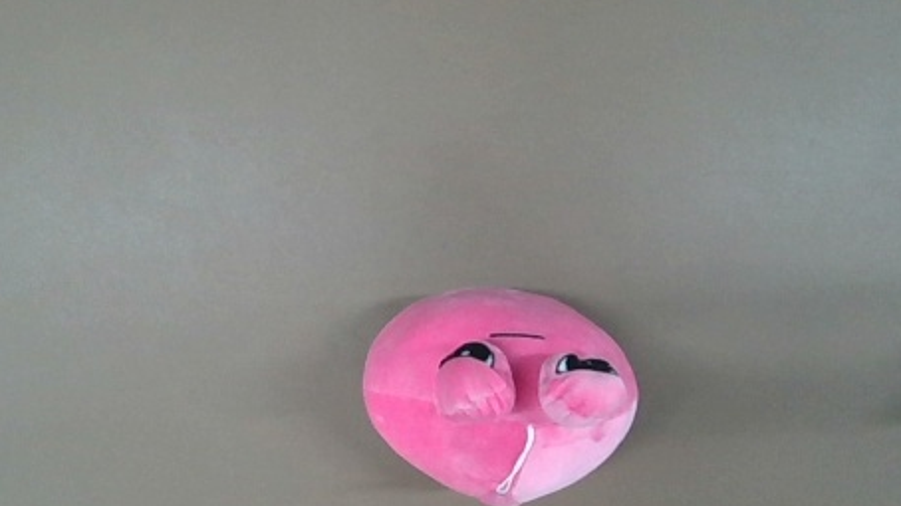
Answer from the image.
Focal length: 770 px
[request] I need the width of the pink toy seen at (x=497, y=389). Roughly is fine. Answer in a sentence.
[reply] It's about 17 cm across.
